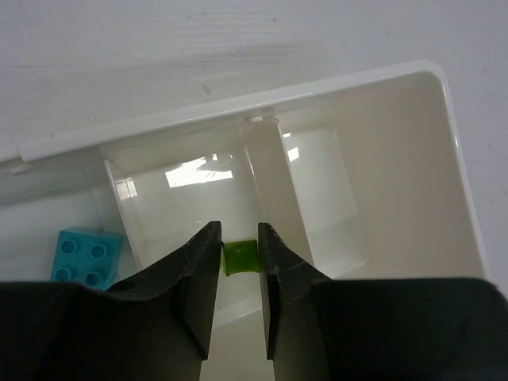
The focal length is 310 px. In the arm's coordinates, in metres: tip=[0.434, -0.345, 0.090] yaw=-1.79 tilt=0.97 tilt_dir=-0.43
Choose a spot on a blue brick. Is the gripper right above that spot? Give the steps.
Blue brick: pixel (87, 254)
Going straight down, the gripper lands at: (218, 222)
Offset right in the image ≈ -0.078 m
Offset up in the image ≈ -0.016 m
Image right, in the arm's axes = (cos(yaw), sin(yaw)) = (cos(-1.79), sin(-1.79)) = (-0.217, -0.976)
Image up, in the arm's axes = (-sin(yaw), cos(yaw)) = (0.976, -0.217)
Move = offset right × image right + offset up × image up = -0.078 × (-0.217, -0.976) + (-0.016) × (0.976, -0.217) = (0.001, 0.080) m
New position = tip + move = (0.434, -0.345) + (0.001, 0.080) = (0.435, -0.265) m
Length of the move = √(0.001² + 0.080²) = 0.080 m
Lined up (within 0.02 m)? 0.080 ≥ 0.02, so no
